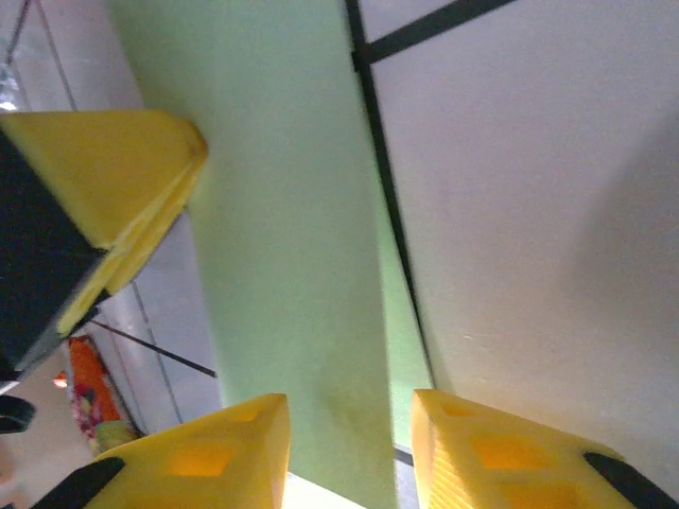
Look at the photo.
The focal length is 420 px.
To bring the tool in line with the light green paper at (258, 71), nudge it left.
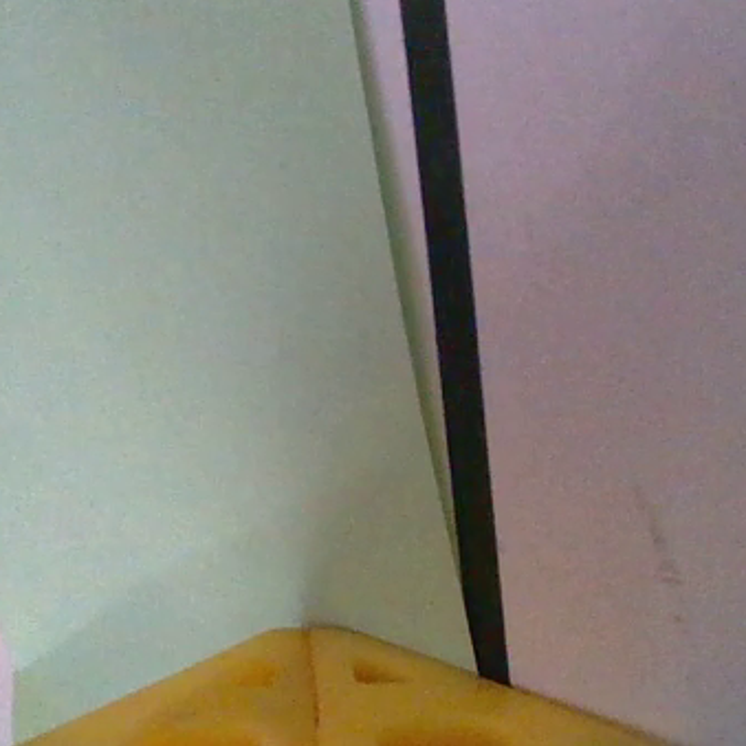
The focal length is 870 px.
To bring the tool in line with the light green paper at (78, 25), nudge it left.
